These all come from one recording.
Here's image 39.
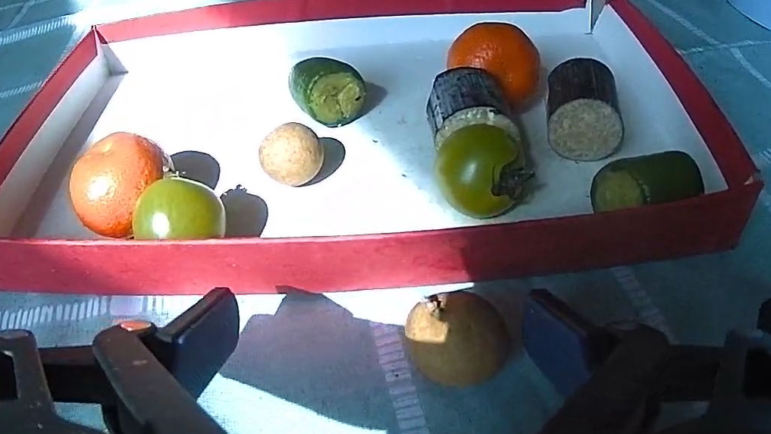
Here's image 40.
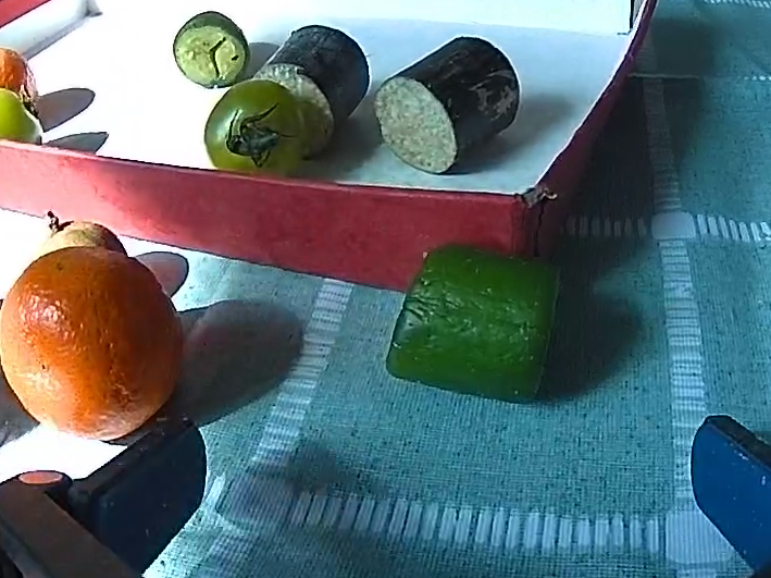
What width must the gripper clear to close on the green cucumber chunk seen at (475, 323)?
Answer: It's about 0.032 m across.
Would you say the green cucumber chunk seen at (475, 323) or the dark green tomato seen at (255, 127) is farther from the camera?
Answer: The dark green tomato sits farther back.
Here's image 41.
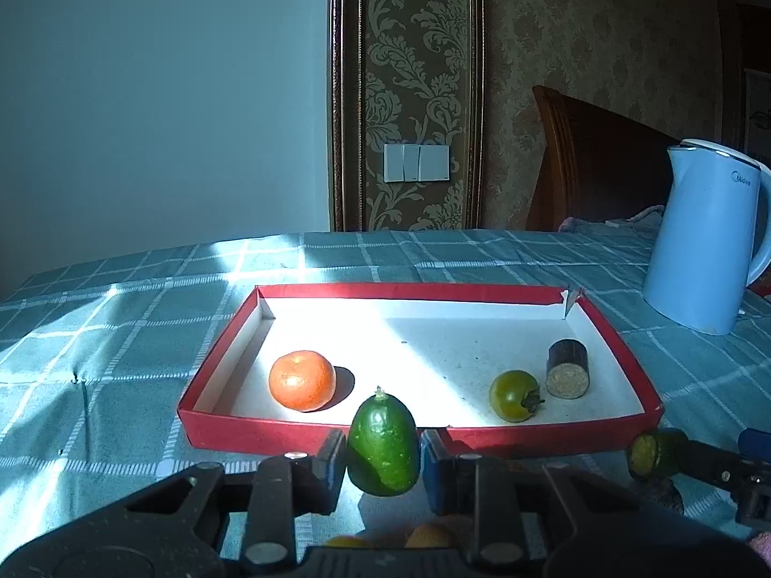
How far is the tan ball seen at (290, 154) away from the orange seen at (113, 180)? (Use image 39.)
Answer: Somewhere around 0.070 m.
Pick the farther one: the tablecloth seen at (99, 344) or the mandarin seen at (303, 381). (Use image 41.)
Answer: The tablecloth lies farther out.
